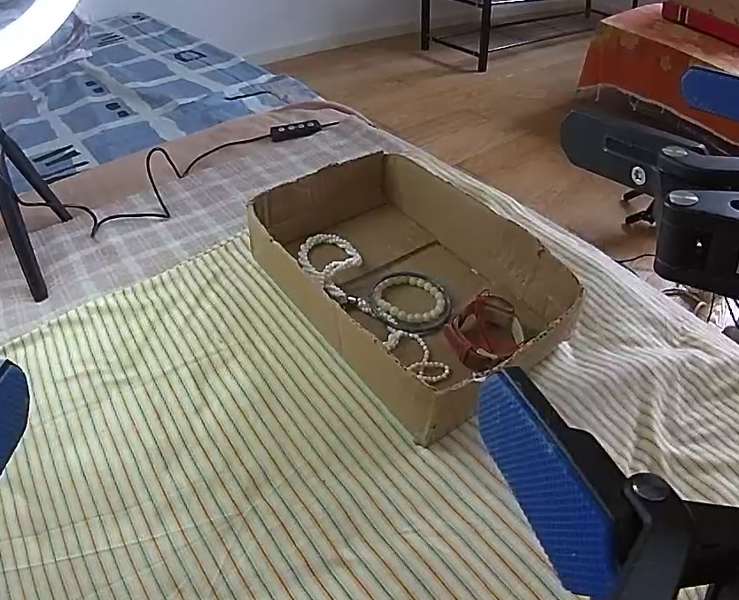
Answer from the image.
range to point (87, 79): 91.5 cm
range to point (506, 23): 226.4 cm
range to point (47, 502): 29.2 cm
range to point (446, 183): 48.5 cm
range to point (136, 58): 101.3 cm
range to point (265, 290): 46.2 cm
